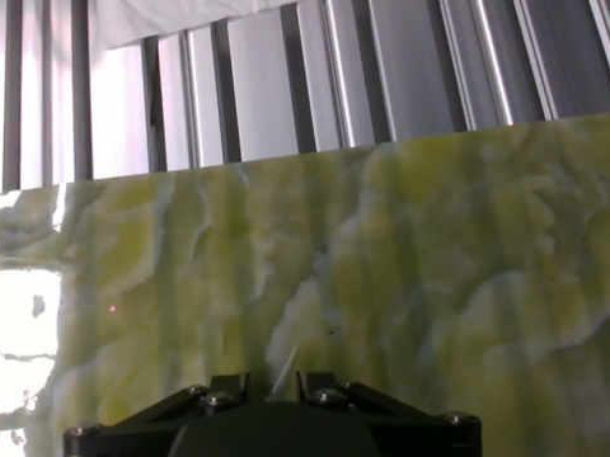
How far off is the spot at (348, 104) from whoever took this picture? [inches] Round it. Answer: It's roughly 12 inches from the lens.
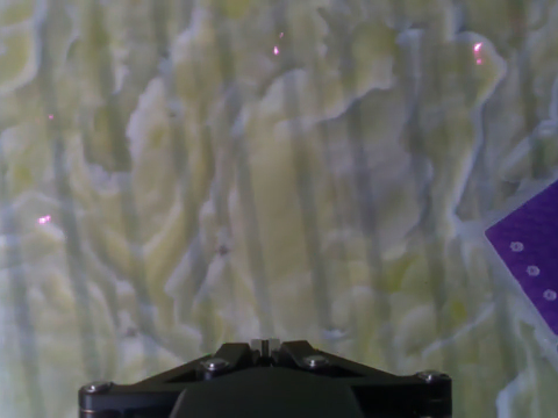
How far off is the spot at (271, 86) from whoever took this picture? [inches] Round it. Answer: It's roughly 14 inches from the lens.
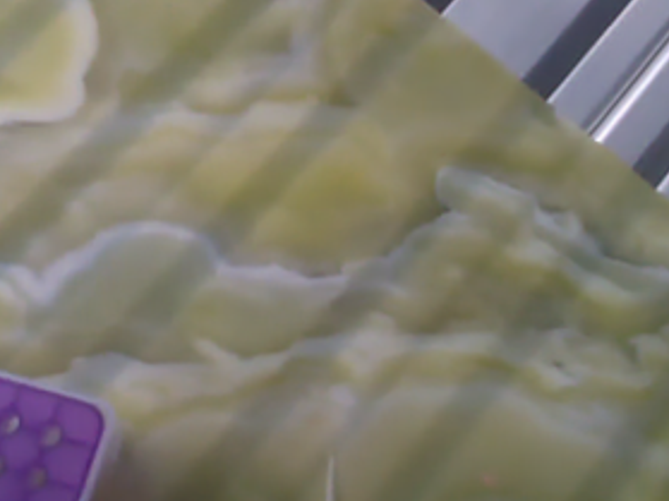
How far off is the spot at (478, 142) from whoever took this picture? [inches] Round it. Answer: It's roughly 12 inches from the lens.
